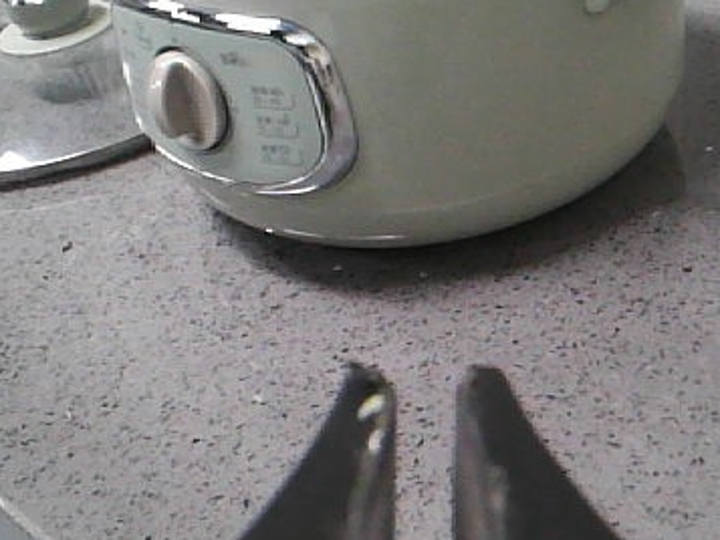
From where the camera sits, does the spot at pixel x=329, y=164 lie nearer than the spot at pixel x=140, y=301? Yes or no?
Yes
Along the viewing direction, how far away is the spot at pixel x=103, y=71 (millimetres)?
The depth of the spot at pixel x=103, y=71 is 568 mm.
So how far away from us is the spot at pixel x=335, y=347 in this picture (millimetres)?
The camera is separated from the spot at pixel x=335, y=347 by 377 mm.
